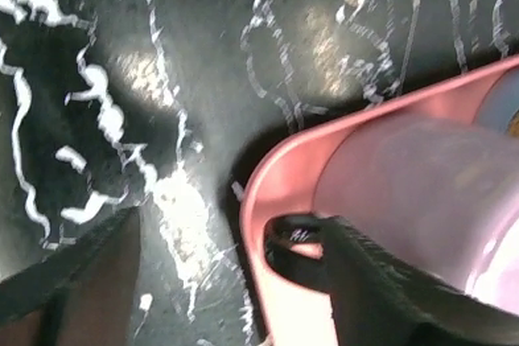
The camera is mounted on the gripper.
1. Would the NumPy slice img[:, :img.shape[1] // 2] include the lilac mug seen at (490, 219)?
no
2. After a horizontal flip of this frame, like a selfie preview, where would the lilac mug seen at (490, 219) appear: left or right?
left
